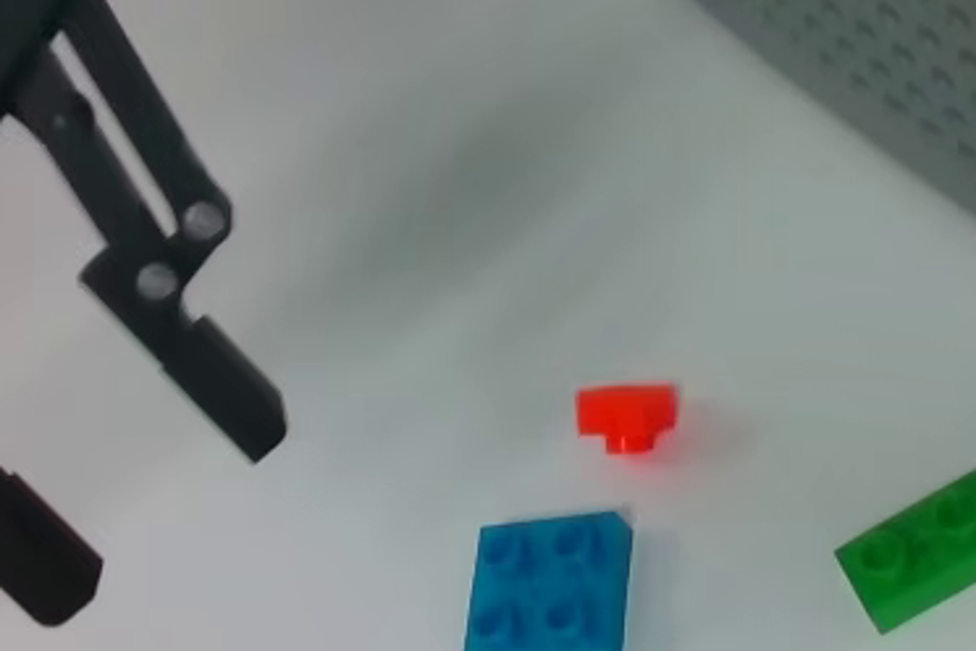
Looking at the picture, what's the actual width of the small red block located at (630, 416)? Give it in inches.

0.5 in

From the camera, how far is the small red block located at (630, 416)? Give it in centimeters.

32.5 cm

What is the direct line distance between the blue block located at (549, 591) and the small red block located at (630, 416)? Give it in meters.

0.040 m

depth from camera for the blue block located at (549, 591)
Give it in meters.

0.313 m

